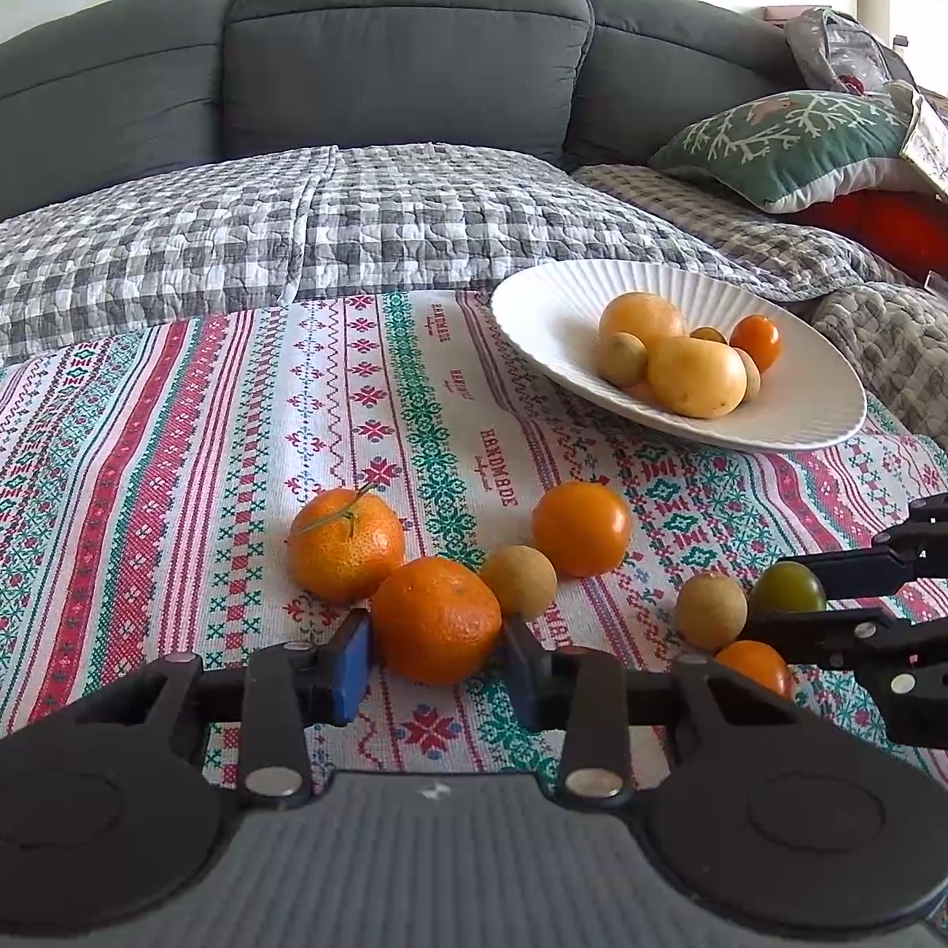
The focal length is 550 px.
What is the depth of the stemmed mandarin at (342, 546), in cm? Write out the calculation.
True size ≈ 3.9 cm
Opposite edges: (297, 585), (388, 507)
Apparent size = √((388 − 297)² + (585 − 507)²) = 120 px
Distance from the camera = focal length × true size ÷ apparent size = 550 × 3.9 ÷ 120 = 17.9 cm
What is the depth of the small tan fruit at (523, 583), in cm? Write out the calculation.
True size ≈ 2.5 cm
Opposite edges: (501, 547), (543, 614)
Apparent size = √((543 − 501)² + (614 − 547)²) = 79 px
Distance from the camera = focal length × true size ÷ apparent size = 550 × 2.5 ÷ 79 = 17.4 cm
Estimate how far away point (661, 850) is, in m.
0.045
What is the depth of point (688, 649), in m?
0.166
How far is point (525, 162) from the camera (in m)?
0.655
